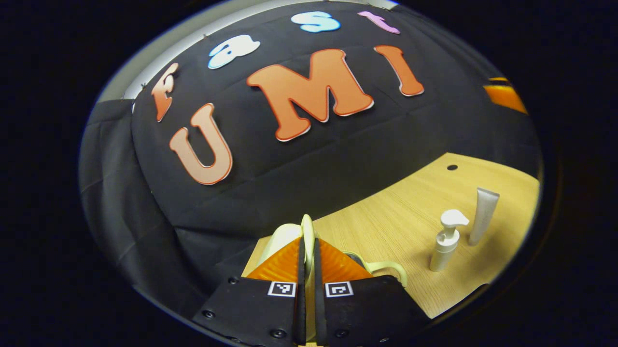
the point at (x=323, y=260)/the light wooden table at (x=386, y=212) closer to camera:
The point at (x=323, y=260).
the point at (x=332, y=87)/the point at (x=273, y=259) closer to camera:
The point at (x=273, y=259).
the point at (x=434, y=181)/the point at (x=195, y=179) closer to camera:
The point at (x=434, y=181).
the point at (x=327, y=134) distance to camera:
0.211 meters.
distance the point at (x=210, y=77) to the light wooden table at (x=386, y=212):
0.371 meters.
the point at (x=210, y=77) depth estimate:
0.163 meters.
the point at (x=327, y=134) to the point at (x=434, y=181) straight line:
0.194 meters.
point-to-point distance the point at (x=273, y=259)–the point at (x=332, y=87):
0.238 meters.
